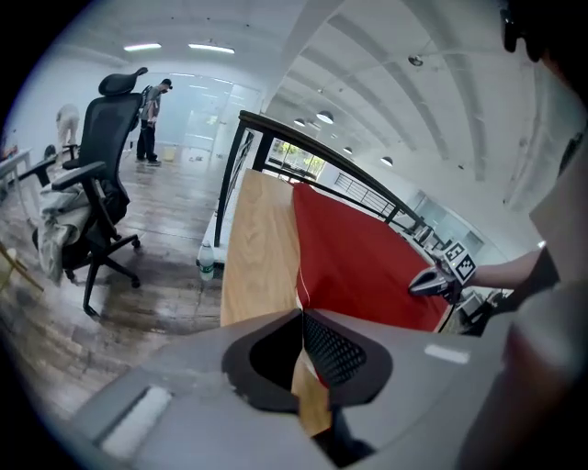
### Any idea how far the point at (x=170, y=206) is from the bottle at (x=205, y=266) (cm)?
110.9 cm

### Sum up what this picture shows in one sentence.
A wide-angle view from a gripper shows a red cloth spread on a wooden surface in a bright, open room, with a black office chair and people in the background.

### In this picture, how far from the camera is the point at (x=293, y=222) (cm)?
37.8 cm

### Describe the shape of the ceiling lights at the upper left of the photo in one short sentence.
They are long, thin, straight strips.

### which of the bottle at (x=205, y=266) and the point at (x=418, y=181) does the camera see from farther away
The point at (x=418, y=181)

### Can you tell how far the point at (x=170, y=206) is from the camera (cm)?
120.7 cm

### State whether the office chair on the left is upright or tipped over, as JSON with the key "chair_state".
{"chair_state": "upright"}

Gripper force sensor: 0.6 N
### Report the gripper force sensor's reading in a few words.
It reads 0.6 N.

